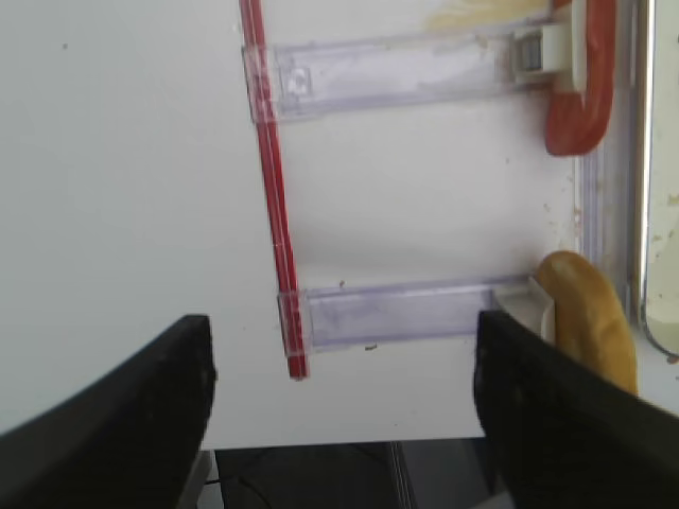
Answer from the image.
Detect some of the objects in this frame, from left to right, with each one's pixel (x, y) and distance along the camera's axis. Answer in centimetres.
- clear plastic strip: [293, 82]; 27.1 cm
- clear plastic strip: [333, 319]; 30.2 cm
- red curved object: [577, 123]; 22.5 cm
- clear plastic strip: [607, 185]; 27.4 cm

